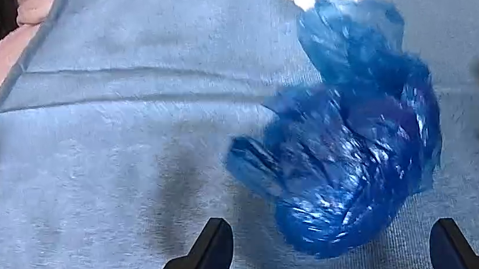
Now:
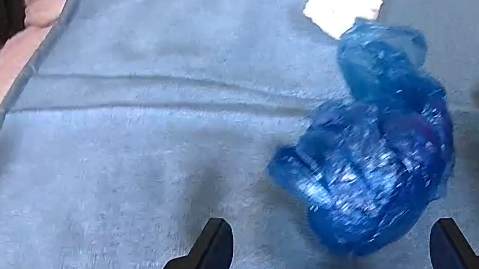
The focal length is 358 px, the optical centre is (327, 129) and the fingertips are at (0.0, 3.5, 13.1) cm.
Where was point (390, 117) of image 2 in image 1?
[358, 101]
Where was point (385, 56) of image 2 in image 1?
[350, 32]
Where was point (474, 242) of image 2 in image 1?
[474, 240]
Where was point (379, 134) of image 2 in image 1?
[342, 120]
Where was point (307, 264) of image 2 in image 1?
[277, 264]
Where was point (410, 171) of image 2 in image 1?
[377, 161]
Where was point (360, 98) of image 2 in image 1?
[331, 81]
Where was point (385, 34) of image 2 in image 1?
[352, 9]
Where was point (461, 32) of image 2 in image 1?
[459, 11]
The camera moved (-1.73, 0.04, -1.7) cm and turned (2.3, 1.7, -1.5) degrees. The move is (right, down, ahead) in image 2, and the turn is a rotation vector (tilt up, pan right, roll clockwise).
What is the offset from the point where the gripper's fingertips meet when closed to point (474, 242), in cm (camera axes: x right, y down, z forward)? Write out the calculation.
Match in image 1: (474, 240)
Lens distortion: too large to triangulate
Depth by eye ≈ 17.1 cm
Right of the camera ≈ 7.8 cm
Down from the camera ≈ 6.0 cm
From the fingertips = (right, down, depth) − fingertips = (7.8, 6.0, 17.1) − (0.0, 3.5, 13.1) = (7.8, 2.5, 4.0) cm
Would closing now pinch that exact spot? no
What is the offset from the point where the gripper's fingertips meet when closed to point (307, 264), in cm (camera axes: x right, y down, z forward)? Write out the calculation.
Match in image 1: (277, 264)
Lens distortion: small
Without the rotation = (277, 264) rotated by (-2.3, -1.7, 1.5) degrees = (261, 280)
Shift in x = 261 − 307 = -46 px
Pixels from centre = 261 − 327 = -66 px
Depth = (focal length × move right − pixels from centre × move ahead) / shift = (358 × (-1.73) − (-66) × (-1.7)) / (-46) = (-619.34 − 112.2) / (-46) = -731.54 / (-46) = 15.9 cm
Right of the camera ≈ -1.0 cm
Down from the camera ≈ 6.3 cm
From the fingertips = (right, down, depth) − fingertips = (-1.0, 6.3, 15.9) − (0.0, 3.5, 13.1) = (-1.0, 2.8, 2.8) cm
Would closing now pinch that exact spot? no
